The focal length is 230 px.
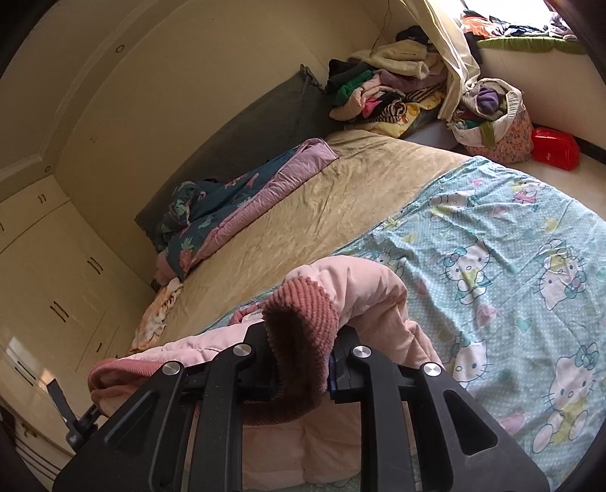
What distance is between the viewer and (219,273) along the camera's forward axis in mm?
998

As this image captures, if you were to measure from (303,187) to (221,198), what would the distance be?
1.929 feet

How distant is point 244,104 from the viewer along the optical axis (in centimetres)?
176.0

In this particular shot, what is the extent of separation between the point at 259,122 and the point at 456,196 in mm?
1711

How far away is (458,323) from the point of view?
24.7 cm

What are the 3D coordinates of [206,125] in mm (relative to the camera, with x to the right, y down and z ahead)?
(-869, -1141, 1802)

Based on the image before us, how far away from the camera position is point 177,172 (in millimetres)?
1880

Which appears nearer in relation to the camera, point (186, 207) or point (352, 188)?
point (352, 188)

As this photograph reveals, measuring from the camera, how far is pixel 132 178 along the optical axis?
6.204 feet

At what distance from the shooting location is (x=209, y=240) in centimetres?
124.5

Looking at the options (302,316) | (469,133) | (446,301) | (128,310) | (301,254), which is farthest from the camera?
(128,310)

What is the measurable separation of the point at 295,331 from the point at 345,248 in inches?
19.87

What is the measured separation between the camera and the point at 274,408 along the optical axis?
7.9cm

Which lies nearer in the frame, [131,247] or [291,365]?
[291,365]

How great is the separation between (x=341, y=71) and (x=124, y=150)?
220.3cm

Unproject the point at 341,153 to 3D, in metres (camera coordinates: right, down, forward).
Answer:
(0.211, -0.494, 1.130)

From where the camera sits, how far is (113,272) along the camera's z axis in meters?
2.103
